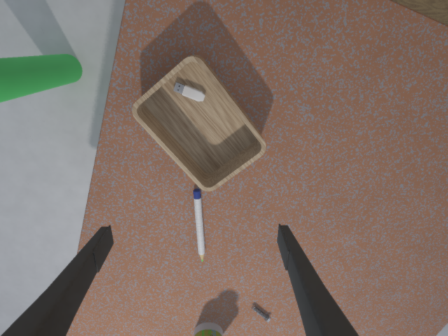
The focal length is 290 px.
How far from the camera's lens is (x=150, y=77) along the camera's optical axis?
382 millimetres

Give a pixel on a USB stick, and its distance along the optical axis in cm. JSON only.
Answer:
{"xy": [189, 92], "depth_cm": 38.0}

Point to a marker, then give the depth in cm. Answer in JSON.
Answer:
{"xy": [198, 222], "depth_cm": 46.0}

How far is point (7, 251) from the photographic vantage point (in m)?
1.219

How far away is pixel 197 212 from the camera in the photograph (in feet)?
1.485

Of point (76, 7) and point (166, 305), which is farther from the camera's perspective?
point (76, 7)

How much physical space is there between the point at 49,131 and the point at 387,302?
1113 mm

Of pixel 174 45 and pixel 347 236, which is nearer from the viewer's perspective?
pixel 174 45

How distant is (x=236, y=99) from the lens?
39.6cm

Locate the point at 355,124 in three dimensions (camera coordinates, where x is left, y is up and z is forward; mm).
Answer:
(-190, 63, 415)

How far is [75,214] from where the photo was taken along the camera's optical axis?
3.799ft

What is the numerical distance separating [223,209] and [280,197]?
0.309ft

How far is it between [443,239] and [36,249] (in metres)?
1.395

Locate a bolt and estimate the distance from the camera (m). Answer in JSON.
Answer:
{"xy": [260, 313], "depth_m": 0.547}

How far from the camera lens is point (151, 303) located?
0.542 metres

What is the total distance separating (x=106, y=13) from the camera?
88.1 cm

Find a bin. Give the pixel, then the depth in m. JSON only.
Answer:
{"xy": [200, 125], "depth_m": 0.406}

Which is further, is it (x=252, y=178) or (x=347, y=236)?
(x=347, y=236)

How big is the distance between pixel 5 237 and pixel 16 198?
206 mm

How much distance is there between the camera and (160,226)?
1.559 ft

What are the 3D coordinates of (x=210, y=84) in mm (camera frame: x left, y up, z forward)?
(18, 111, 385)
